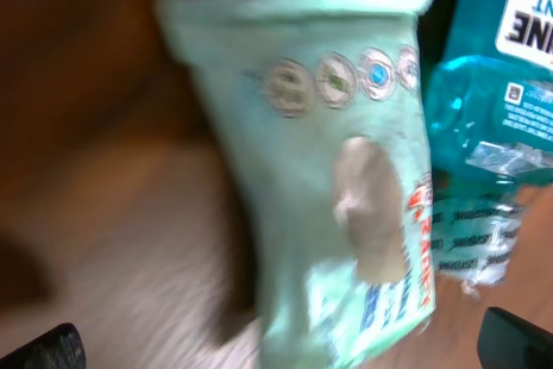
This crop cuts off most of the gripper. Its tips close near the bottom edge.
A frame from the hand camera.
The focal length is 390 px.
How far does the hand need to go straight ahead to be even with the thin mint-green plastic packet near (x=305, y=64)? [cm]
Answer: 4.1
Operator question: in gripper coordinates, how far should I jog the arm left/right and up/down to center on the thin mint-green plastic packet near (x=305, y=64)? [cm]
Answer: right: 0.9, up: 6.3
